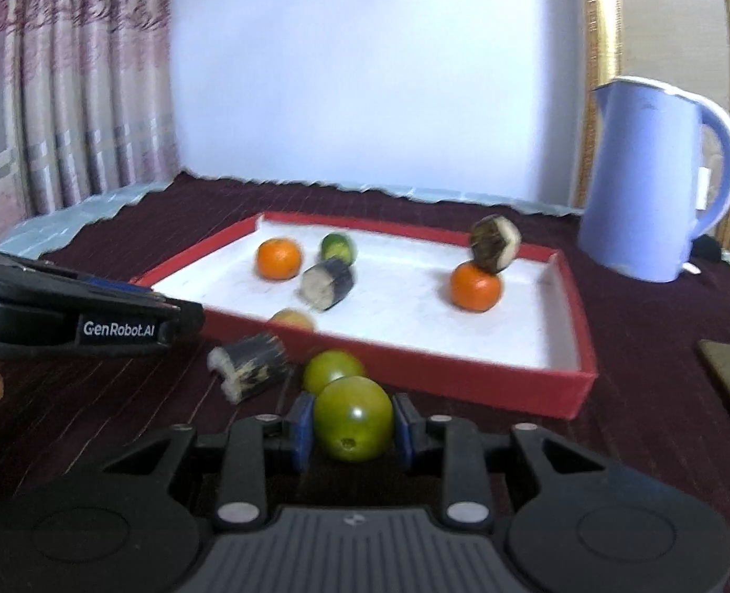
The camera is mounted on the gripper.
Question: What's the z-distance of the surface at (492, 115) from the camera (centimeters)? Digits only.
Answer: 77.6

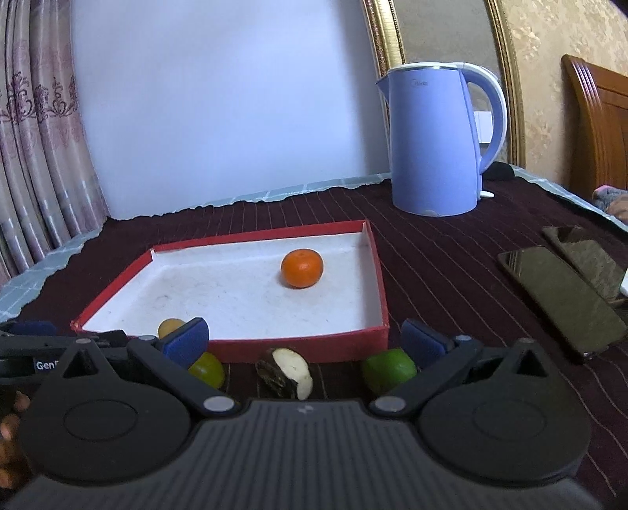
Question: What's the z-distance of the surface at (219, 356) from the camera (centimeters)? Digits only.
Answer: 20.6

